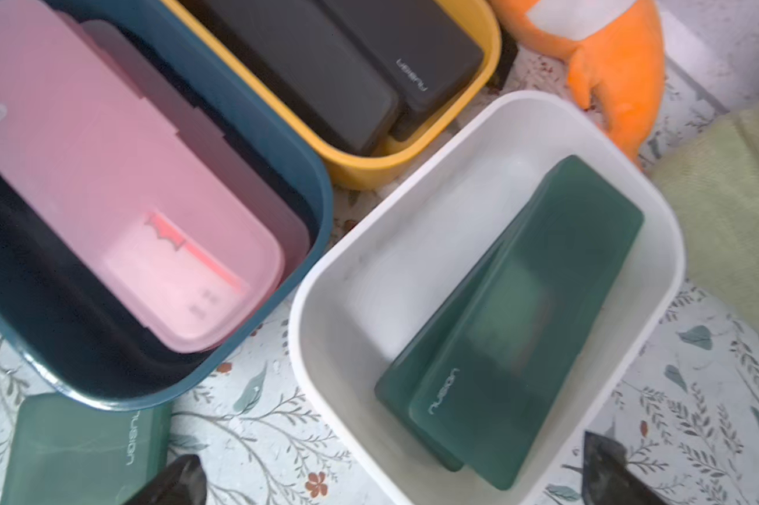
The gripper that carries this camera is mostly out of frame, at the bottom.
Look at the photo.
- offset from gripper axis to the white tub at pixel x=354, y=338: Left by 1.1 inches, down by 3.1 inches.
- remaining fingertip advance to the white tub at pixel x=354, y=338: 6.0 inches.
